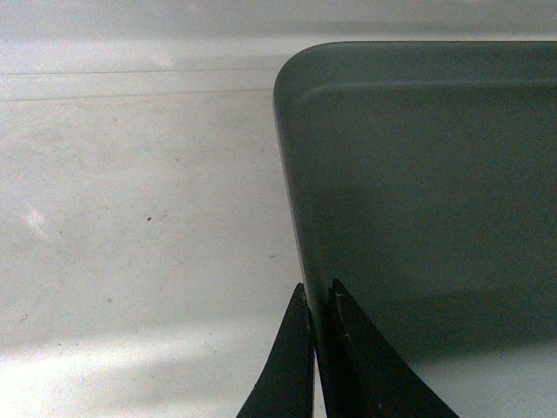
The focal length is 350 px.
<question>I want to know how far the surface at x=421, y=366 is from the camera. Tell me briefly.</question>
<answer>9.0 cm or so.</answer>
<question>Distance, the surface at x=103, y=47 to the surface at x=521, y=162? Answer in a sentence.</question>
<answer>It's about 29.1 cm.</answer>
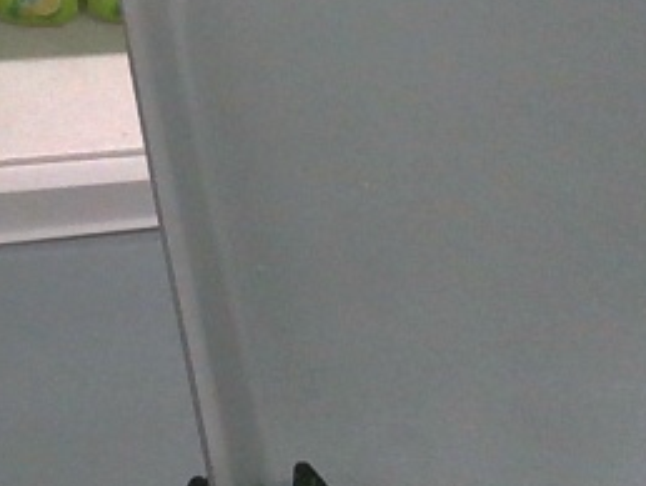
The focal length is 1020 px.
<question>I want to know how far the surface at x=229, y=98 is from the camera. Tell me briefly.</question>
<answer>12.9 cm or so.</answer>
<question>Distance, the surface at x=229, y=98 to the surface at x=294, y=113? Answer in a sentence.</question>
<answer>It's about 0.8 cm.</answer>
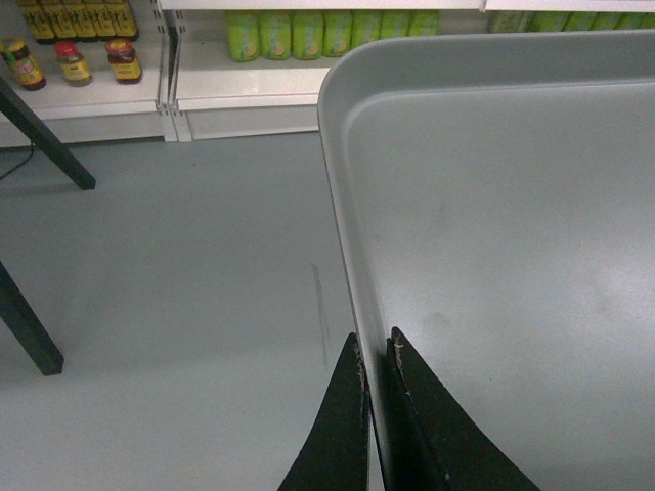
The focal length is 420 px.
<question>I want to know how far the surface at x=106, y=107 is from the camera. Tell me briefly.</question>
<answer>117.1 cm or so.</answer>
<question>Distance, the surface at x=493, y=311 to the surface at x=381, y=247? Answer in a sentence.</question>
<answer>It's about 3.4 cm.</answer>
